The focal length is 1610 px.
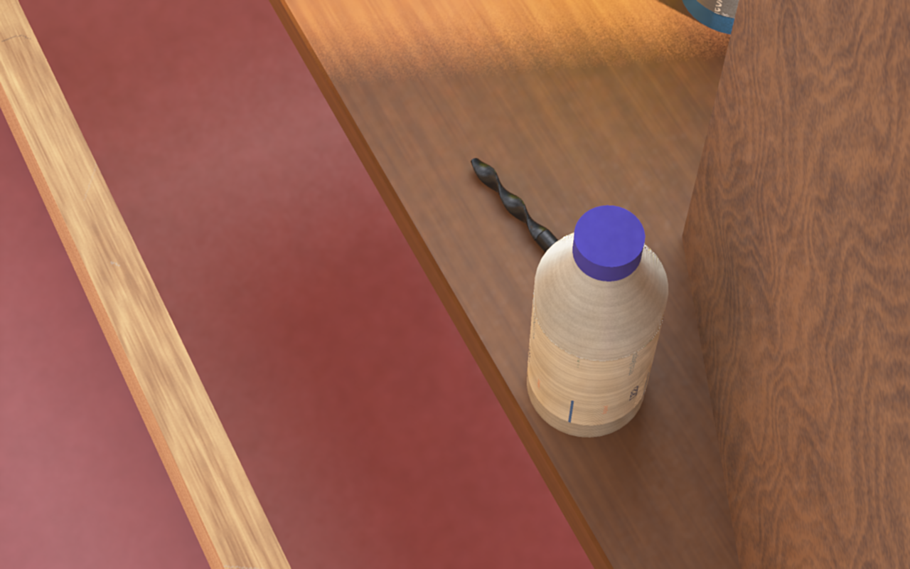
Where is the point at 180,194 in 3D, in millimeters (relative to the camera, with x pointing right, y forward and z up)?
(-329, 1927, 108)

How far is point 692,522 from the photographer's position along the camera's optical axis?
77.5cm

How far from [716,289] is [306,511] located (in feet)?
3.415

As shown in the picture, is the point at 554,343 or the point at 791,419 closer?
the point at 791,419

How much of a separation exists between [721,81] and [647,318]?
0.112 m

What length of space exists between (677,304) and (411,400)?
0.989 metres

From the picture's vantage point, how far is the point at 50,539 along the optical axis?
67.92 inches

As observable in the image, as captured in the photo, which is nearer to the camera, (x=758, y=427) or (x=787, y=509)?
(x=787, y=509)

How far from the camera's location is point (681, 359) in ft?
2.678

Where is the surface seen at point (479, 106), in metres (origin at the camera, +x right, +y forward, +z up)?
(0.014, 0.889, 0.099)

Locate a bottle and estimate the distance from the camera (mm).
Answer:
[595,324], 699 mm

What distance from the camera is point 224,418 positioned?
1.790m

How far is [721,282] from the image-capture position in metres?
0.754

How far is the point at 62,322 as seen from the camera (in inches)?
72.73

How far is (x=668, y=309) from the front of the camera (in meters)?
0.830

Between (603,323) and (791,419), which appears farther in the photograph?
(603,323)

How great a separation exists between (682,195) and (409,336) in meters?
0.996

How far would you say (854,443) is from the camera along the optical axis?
55.1 cm
